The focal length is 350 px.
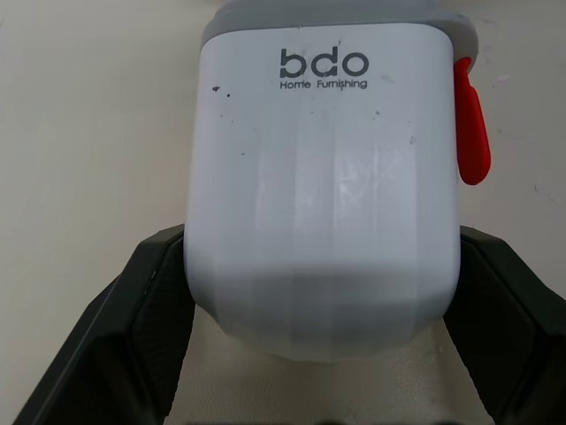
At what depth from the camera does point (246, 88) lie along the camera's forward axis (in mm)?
77

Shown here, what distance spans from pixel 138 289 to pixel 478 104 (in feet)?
0.28

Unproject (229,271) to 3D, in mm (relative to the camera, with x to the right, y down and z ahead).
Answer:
(-11, 12, 68)

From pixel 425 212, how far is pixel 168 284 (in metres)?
0.05

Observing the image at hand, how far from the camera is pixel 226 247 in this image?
69mm

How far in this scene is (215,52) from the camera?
3.21 inches

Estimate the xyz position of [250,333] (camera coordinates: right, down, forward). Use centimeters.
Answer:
(-0.7, 2.5, 7.2)

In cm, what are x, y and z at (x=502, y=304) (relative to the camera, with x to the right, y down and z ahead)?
(4.0, 1.7, 6.3)

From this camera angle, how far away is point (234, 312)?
0.07 metres

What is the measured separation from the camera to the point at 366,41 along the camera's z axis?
7.5cm

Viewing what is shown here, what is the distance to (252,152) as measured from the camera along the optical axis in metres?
0.07

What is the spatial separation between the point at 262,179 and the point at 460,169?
0.05 meters

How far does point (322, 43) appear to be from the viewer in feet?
0.25

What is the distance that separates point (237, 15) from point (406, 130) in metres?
0.05

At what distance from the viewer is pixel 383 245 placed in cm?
6.6

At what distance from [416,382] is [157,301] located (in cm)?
6.2

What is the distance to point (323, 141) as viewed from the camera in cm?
7.2
